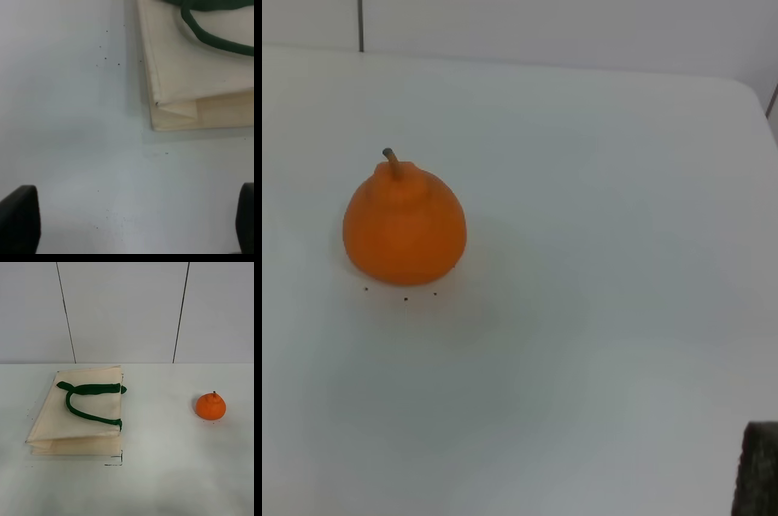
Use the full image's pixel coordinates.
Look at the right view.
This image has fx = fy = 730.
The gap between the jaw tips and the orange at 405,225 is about 346 mm.
